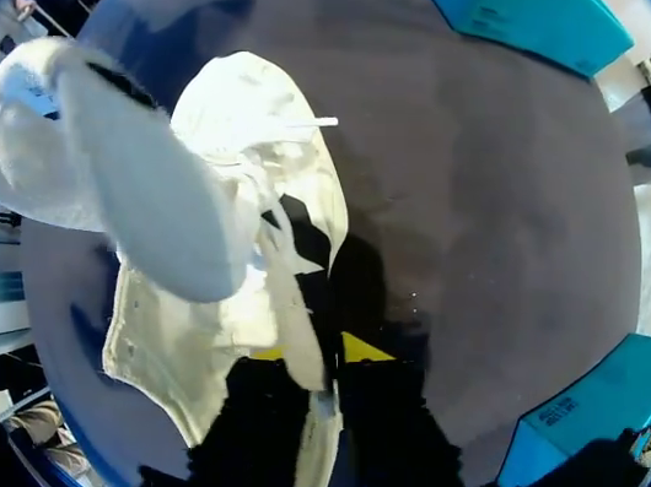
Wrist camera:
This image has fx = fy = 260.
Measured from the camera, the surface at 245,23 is 7.2 in away.
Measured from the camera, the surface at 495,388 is 6.6 in away.
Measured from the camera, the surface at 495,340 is 6.6 in away.
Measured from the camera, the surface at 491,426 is 6.5 in away.
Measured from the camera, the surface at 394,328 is 6.7 in away.
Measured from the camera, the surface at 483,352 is 6.6 in away.
